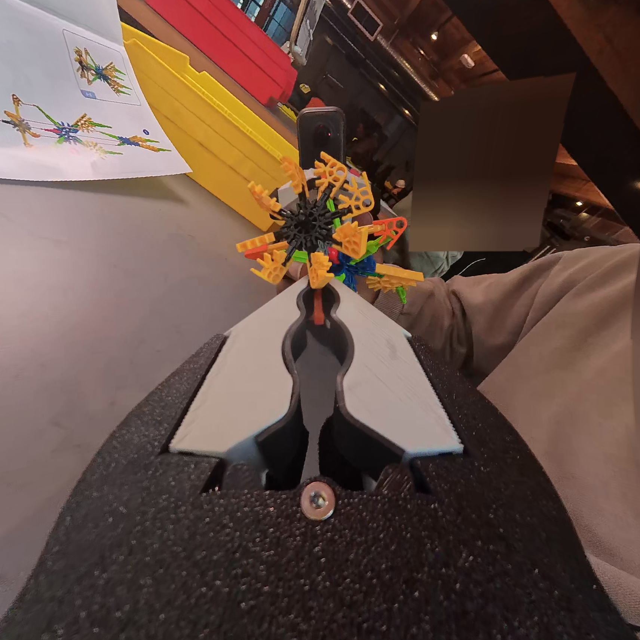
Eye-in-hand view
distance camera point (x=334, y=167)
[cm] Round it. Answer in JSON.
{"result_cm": 12}
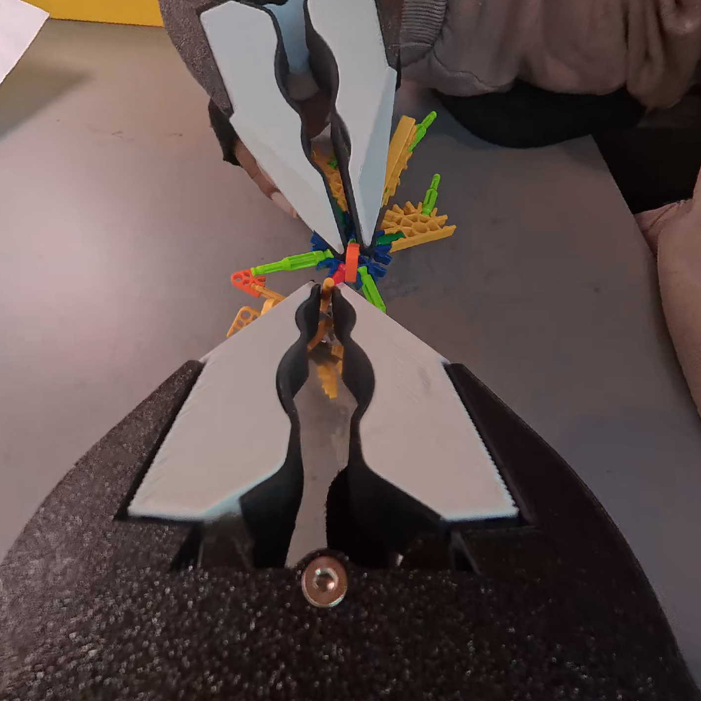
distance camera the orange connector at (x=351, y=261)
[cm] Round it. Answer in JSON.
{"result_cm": 14}
